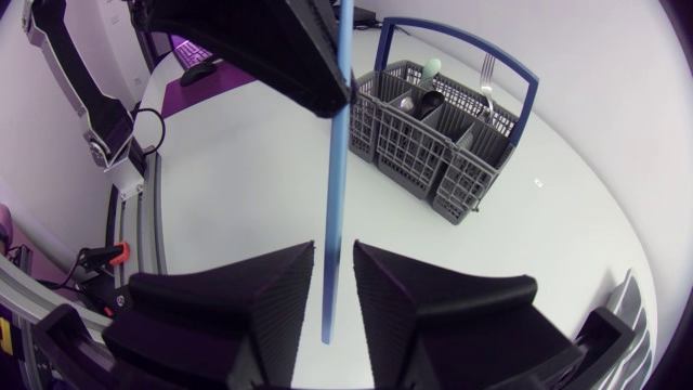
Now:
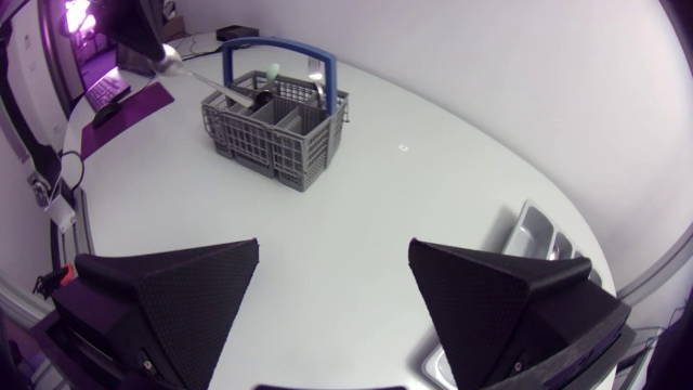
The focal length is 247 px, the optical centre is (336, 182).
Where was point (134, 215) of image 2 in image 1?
[232, 206]
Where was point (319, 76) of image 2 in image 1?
[490, 89]
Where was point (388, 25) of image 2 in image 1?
[530, 42]
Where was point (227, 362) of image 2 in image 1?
out of view
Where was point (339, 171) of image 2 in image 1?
[491, 205]
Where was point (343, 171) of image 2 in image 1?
[495, 206]
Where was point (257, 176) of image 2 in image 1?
[402, 191]
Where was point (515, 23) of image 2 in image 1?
out of view
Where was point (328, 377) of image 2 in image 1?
out of view
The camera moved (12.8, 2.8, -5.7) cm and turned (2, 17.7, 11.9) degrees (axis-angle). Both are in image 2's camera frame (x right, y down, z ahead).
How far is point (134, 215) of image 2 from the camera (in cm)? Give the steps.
In image 1: (232, 206)
Lens distortion: too large to triangulate
Depth by eye: about 33.3 cm
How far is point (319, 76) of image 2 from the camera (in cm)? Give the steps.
In image 1: (490, 89)
Lens distortion: too large to triangulate
Depth by eye: about 40.8 cm
